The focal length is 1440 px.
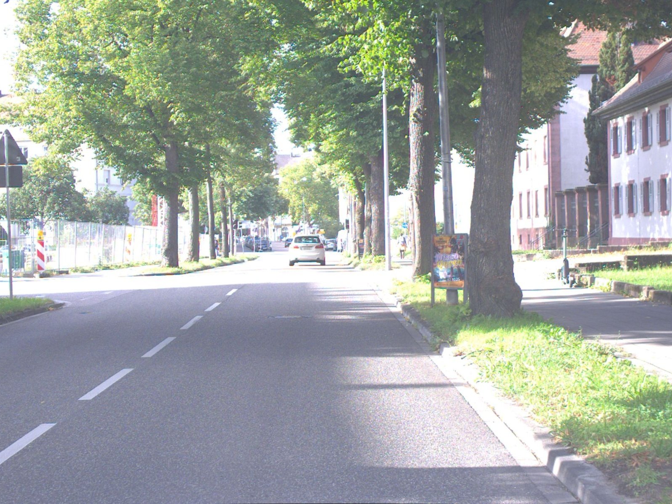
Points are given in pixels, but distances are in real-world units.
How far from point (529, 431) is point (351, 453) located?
1462 millimetres

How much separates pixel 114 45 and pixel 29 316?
2828cm

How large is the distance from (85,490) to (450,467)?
2.36 m

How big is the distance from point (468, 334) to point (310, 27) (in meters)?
42.3

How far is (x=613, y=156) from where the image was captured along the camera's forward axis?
74.5 meters

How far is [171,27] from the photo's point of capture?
56.3 metres

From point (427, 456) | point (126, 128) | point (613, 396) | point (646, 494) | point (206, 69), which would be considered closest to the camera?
point (646, 494)

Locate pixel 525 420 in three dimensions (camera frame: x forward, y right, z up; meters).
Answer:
(10.70, 1.41, -1.24)

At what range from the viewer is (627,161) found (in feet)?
233

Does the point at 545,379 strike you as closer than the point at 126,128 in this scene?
Yes

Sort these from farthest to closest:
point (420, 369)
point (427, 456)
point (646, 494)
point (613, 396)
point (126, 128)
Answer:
1. point (126, 128)
2. point (420, 369)
3. point (613, 396)
4. point (427, 456)
5. point (646, 494)

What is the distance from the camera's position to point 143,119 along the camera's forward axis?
186ft

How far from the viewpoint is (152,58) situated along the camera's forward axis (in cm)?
5181

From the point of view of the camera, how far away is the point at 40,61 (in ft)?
178

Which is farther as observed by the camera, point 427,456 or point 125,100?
point 125,100

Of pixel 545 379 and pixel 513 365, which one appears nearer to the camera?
pixel 545 379

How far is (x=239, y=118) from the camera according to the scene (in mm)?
67756

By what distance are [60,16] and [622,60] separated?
1223 inches

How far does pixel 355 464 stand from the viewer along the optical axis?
30.1ft

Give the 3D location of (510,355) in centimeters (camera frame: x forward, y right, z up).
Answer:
(1474, 179, -106)

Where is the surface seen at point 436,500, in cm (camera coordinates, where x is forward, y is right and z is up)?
(814, 57, -139)

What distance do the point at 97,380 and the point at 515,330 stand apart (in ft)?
16.6

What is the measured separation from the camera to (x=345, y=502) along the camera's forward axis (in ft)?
26.6
